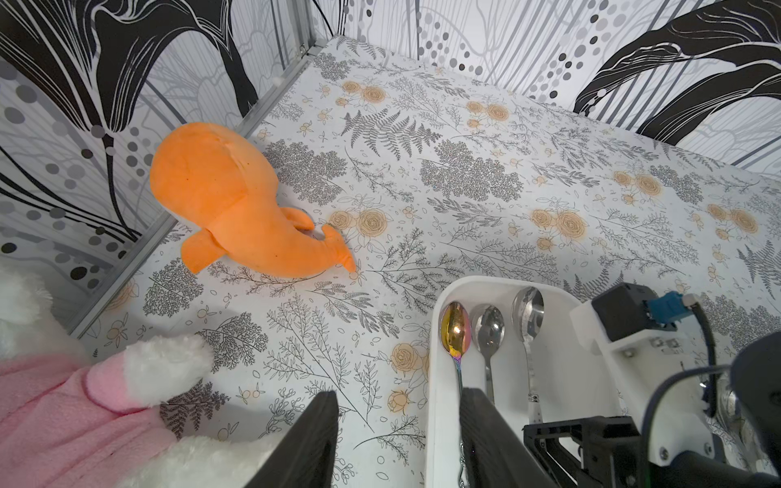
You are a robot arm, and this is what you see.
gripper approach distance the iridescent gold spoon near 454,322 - 15.7 cm
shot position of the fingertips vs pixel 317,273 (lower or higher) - lower
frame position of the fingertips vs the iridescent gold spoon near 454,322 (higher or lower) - lower
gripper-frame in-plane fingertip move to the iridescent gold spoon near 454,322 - 6.1 cm right / 10.7 cm down
